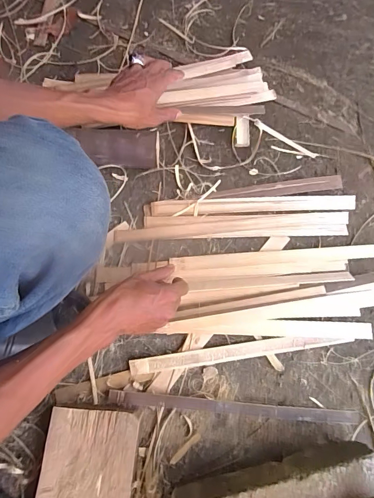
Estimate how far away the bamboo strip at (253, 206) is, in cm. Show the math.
Edges: (150, 207), (356, 202)
True size ≈ 35.3 cm
Size in the image = sqrt((356 - 150)^2 + (207 - 202)^2) = 206 px
Focal length ≈ 360 px
Distance from the camera = focal length * true size / size in the image = 360 * 35.3 / 206 = 61.7 cm
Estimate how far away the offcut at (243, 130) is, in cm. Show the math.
Edges: (242, 117), (242, 147)
True size ≈ 5.5 cm
Size in the image = 147 - 117 = 30 px
Distance from the camera = focal length * true size / size in the image = 360 * 5.5 / 30 = 66.0 cm
